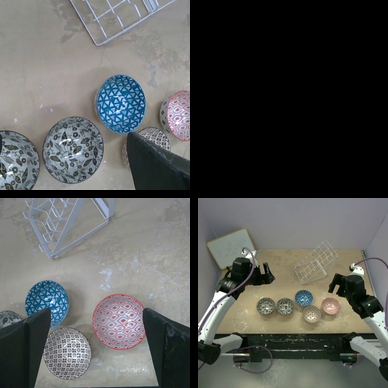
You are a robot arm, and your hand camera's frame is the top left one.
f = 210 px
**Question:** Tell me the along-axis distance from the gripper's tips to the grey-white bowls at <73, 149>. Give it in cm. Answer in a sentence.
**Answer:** Moving straight along its axis, the tool tip reaches the level of the grey-white bowls at <73, 149> after 13.3 centimeters.

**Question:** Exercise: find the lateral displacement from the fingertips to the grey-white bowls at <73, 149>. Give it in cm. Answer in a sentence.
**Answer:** To be in line with the grey-white bowls at <73, 149>, the fingertips should slide 0.5 centimeters right.

